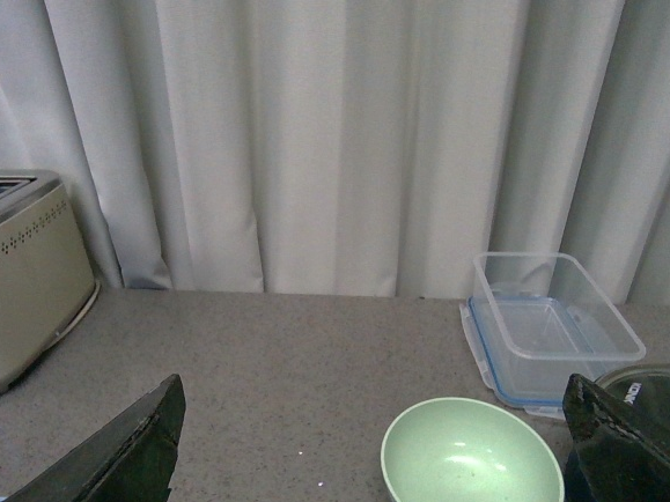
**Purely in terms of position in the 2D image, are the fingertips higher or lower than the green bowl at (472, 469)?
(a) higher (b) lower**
(a) higher

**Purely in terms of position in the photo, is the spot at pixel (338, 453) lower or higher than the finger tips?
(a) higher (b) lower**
(b) lower

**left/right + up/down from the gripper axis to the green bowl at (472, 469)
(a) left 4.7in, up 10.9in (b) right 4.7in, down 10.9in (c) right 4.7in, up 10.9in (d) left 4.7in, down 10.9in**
(b) right 4.7in, down 10.9in

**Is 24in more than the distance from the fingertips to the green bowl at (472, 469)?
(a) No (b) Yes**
(b) Yes

